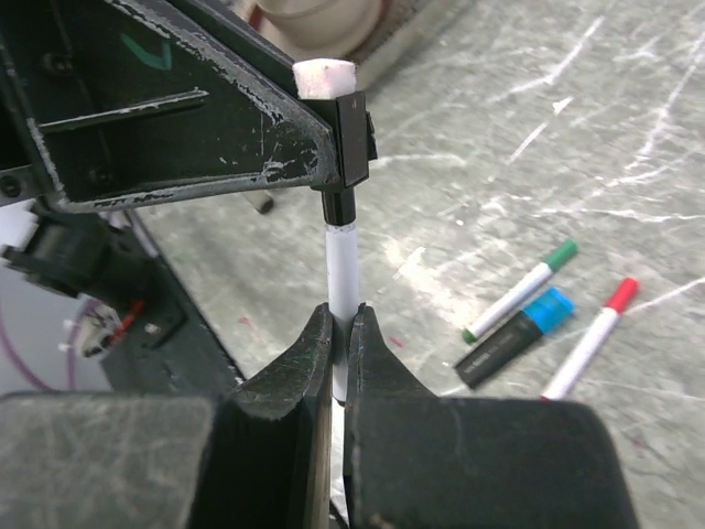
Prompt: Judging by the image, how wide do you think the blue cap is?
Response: 3 cm.

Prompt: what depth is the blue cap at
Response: 34 cm.

